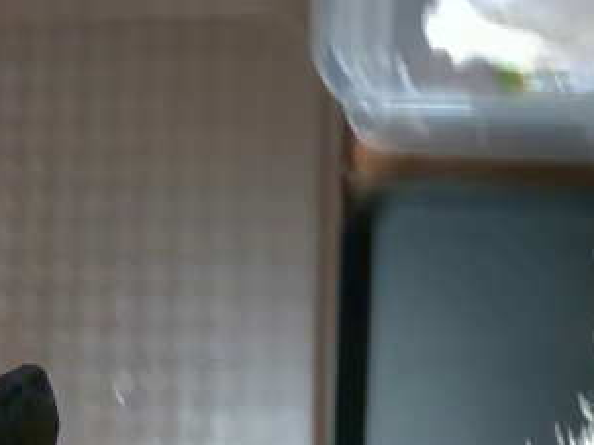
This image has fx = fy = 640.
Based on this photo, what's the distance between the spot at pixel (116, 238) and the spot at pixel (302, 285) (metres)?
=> 0.101 metres
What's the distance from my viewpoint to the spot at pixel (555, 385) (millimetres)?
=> 285 millimetres
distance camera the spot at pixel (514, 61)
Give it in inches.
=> 10.5 inches
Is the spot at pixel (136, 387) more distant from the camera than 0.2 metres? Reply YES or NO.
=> YES
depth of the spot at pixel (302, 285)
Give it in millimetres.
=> 314 millimetres
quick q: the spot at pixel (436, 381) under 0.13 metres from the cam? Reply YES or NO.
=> NO
